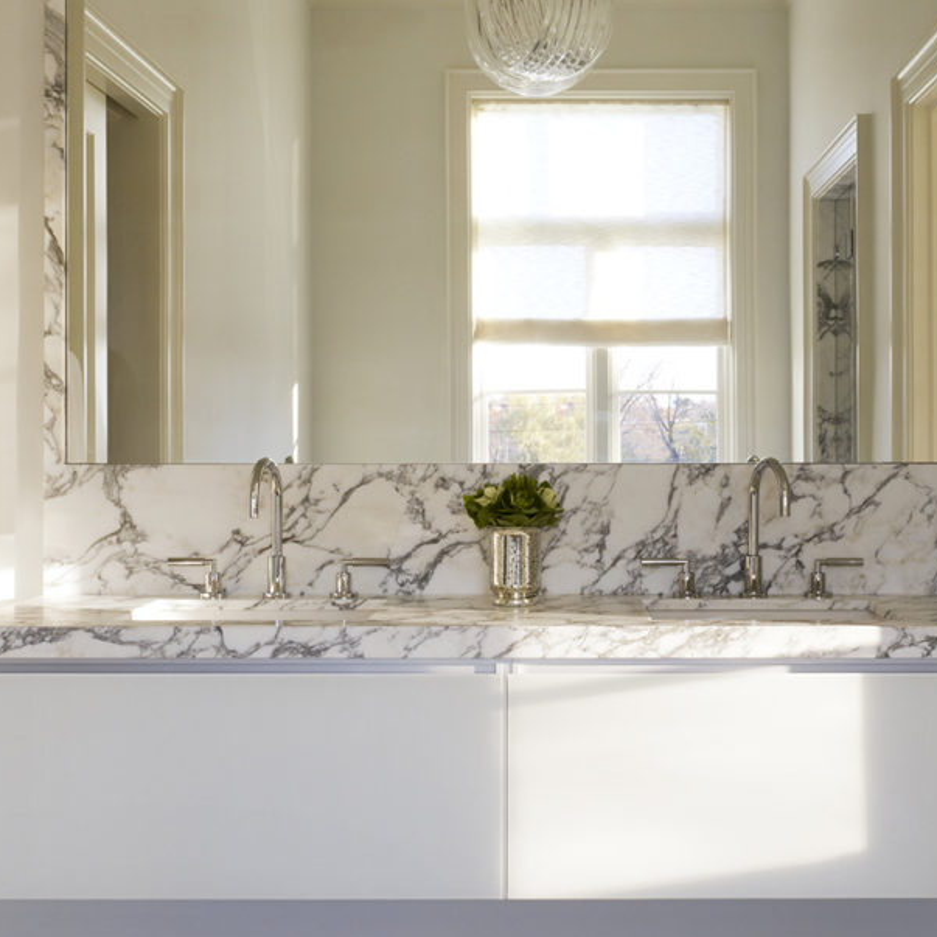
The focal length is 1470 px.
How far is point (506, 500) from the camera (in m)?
2.74
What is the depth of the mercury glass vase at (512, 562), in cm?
271.7
